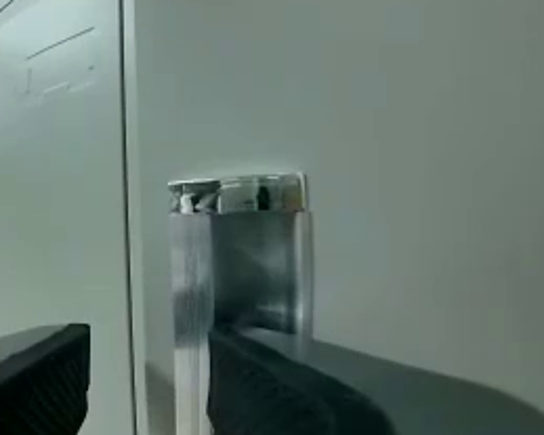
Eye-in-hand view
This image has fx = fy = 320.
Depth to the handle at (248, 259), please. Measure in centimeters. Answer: approx. 11.8 centimeters
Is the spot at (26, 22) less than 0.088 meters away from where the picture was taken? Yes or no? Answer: no
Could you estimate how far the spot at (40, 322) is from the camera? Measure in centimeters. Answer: approx. 16.0 centimeters
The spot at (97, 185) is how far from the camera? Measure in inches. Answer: approx. 5.7 inches
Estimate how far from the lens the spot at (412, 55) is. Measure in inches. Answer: approx. 4.0 inches
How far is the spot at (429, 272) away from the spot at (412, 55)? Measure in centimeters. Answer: approx. 6.8 centimeters
